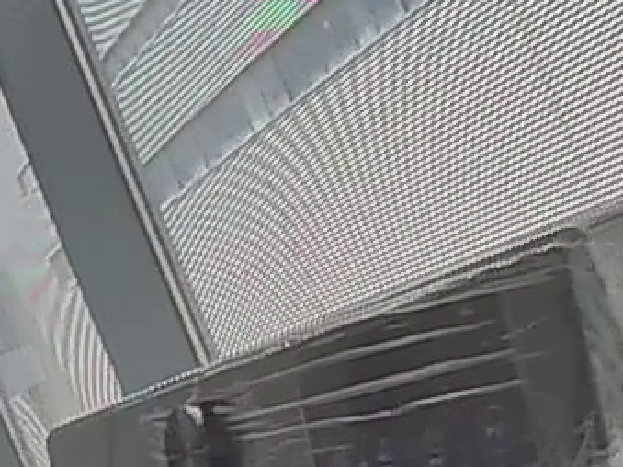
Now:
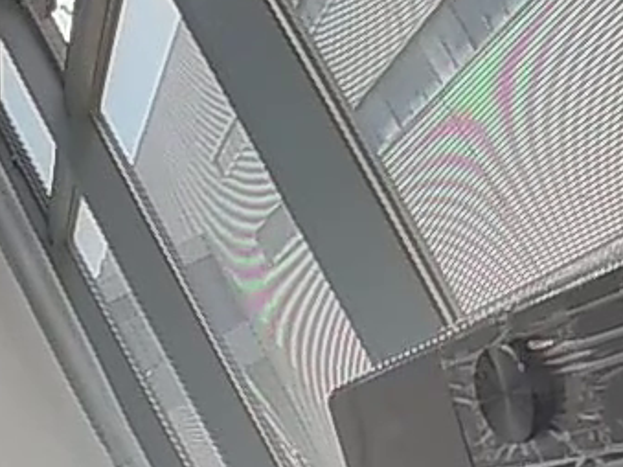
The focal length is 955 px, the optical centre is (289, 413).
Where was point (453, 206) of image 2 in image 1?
[238, 255]
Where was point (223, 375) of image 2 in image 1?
out of view
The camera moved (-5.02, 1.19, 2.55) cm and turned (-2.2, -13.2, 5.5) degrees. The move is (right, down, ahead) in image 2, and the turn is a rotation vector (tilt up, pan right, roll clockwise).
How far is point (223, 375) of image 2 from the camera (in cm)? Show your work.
Match in image 1: out of view, so can't triangulate
Estimated depth ≈ 315.6 cm
